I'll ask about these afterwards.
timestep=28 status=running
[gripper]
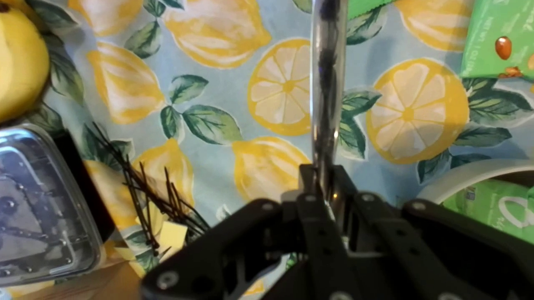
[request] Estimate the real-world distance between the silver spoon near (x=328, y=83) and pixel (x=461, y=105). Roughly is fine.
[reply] 14 centimeters
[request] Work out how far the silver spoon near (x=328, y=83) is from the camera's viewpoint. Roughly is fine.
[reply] 15 centimeters
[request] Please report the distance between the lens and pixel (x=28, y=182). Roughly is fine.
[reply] 26 centimeters
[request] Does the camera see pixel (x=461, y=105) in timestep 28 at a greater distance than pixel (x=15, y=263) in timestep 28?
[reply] No
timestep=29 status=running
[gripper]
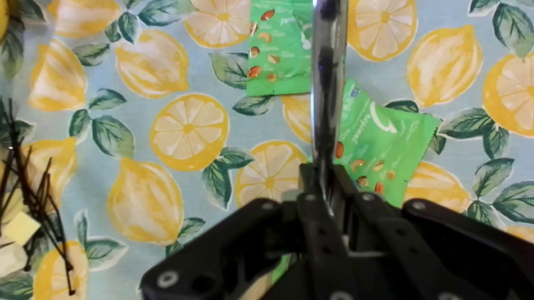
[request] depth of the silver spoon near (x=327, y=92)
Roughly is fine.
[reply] 15 centimeters
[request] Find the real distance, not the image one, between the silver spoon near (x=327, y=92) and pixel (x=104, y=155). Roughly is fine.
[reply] 25 centimeters
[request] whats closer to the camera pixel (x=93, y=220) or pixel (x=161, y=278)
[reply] Pixel (x=161, y=278)
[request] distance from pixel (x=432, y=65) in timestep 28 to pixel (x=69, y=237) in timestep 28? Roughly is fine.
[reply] 33 centimeters
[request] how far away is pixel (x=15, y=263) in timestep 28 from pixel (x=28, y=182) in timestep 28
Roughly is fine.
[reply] 9 centimeters
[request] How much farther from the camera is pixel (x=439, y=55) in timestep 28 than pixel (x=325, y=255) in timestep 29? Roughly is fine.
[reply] 14 centimeters
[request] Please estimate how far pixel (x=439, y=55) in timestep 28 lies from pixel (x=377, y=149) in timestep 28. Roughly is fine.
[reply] 8 centimeters
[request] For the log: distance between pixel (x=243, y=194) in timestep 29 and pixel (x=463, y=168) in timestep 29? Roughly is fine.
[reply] 20 centimeters
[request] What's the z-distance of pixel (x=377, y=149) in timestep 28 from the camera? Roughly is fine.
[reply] 25 centimeters
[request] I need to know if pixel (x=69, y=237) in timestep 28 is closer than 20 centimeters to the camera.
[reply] No
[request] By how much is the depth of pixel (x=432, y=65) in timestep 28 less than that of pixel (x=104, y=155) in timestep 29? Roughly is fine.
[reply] 8 centimeters
